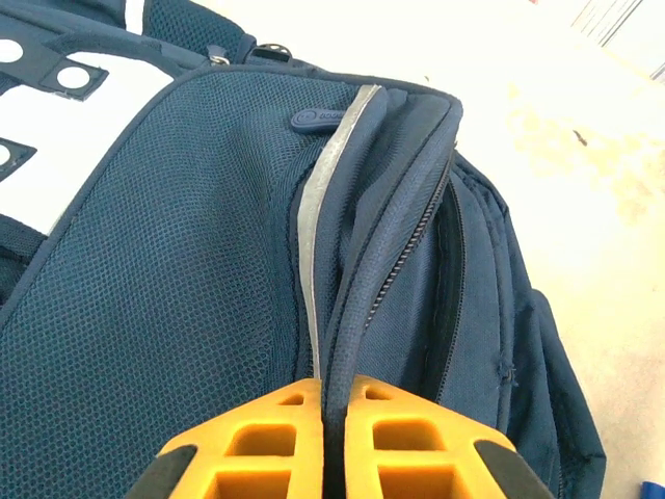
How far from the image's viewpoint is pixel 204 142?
0.18 meters

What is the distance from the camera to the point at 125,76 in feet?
0.71

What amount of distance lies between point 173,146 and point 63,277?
6.8 cm

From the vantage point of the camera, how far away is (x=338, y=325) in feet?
0.27

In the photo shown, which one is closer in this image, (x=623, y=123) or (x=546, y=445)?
(x=546, y=445)

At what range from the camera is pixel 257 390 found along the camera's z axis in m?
0.13

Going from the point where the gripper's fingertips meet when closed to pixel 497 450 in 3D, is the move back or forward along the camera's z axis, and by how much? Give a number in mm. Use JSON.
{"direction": "back", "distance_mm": 33}

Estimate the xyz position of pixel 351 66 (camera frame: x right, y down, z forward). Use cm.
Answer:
(2.1, -16.4, 36.6)

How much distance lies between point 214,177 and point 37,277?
0.242ft

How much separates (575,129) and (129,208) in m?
0.40

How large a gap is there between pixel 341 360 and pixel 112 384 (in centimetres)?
9.4

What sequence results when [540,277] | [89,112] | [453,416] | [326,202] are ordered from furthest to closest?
[540,277] → [89,112] → [326,202] → [453,416]

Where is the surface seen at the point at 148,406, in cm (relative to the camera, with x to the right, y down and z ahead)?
(-5.8, 5.2, 13.0)

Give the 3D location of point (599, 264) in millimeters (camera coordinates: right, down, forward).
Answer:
(210, 14, 311)

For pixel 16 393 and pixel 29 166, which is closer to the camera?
pixel 16 393

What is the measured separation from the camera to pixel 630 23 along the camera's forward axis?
483 mm

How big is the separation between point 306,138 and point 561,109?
13.37 inches

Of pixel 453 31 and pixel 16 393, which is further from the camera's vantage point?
pixel 453 31

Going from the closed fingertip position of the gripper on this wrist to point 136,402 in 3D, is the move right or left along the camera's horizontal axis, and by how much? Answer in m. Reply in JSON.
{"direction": "left", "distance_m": 0.063}

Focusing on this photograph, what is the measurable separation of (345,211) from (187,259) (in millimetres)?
68

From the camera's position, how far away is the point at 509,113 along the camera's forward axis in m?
0.37

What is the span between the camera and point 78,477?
12.2cm

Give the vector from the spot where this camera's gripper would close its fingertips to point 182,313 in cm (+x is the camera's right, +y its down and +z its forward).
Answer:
(-5.2, -1.1, 4.8)

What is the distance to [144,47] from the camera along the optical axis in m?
0.23

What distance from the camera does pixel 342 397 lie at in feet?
0.25

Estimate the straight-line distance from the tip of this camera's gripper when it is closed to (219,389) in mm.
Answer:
51

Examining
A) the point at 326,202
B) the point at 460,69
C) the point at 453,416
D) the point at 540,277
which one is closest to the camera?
the point at 453,416
